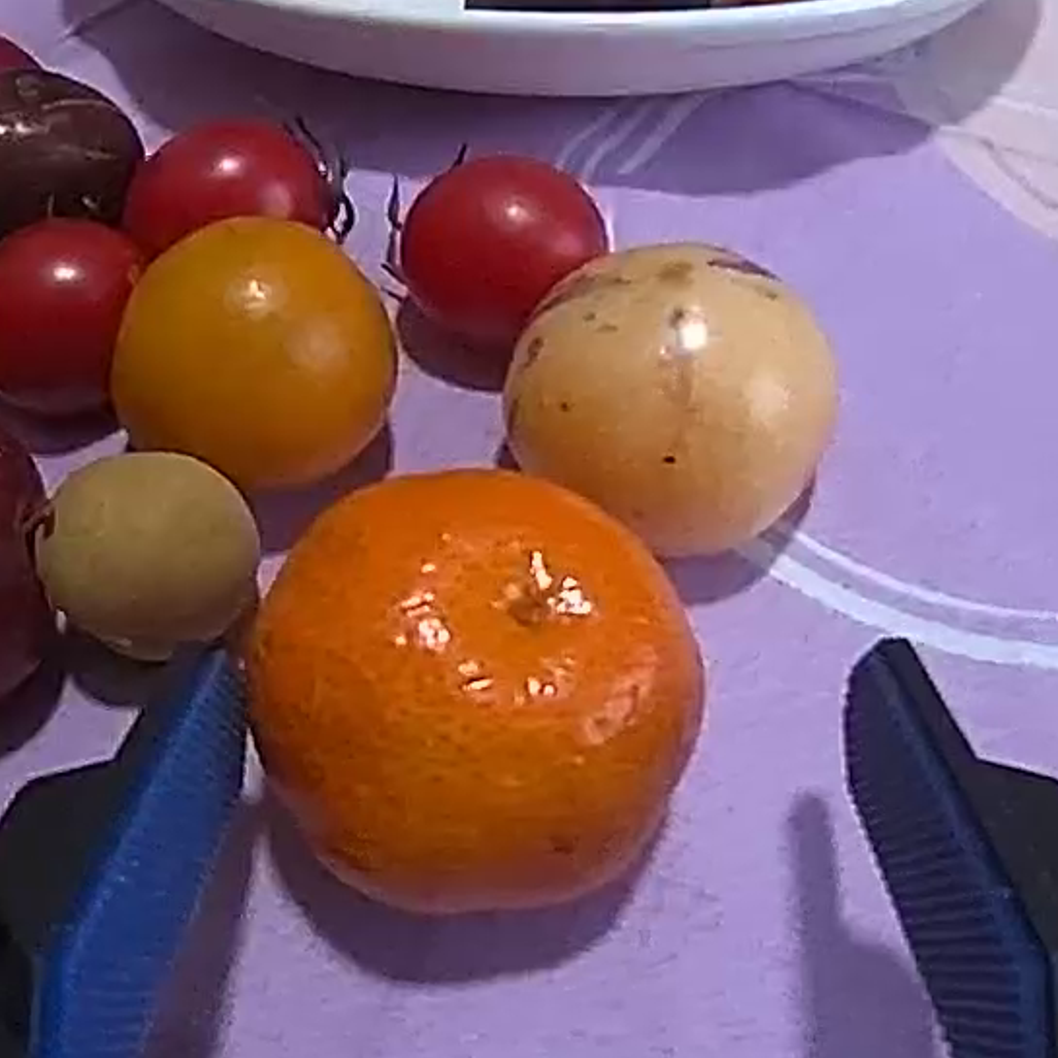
Which of the orange at (478, 680) or the pale fruit at (672, 381) survives longer if the picture is cropped upward from its bottom?
Answer: the pale fruit
Would a person facing the camera see the orange at (478, 680) to the right of the pale fruit at (672, 381)?
Answer: yes
Using pixel coordinates with the origin at the top-left corner, does the orange at (478, 680) have a smaller x value than the pale fruit at (672, 381)?
Answer: yes
